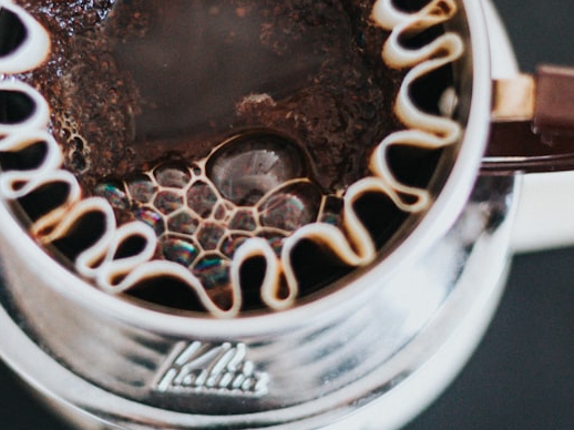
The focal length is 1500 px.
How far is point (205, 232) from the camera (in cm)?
34.3
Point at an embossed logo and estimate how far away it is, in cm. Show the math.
Location: (211, 370)
Edge pixels: (161, 367), (267, 374)
Span in pixels = sqrt((267 - 161)^2 + (374 - 367)^2) = 106 px
Real span ≈ 2.5 cm
Distance from the camera = focal length * real span / span in pixels = 1500 * 2.5 / 106 = 35.4 cm
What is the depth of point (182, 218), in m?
0.344
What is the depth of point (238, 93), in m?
0.358
